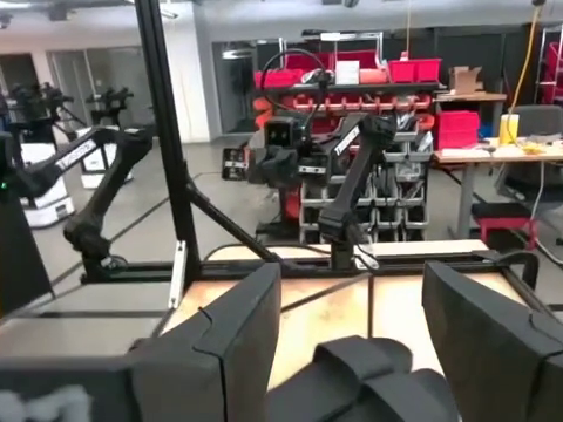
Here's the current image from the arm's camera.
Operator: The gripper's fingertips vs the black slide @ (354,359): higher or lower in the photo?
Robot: Higher.
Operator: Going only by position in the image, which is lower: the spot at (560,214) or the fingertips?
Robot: The fingertips.
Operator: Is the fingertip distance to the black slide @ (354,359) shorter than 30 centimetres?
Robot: Nope.
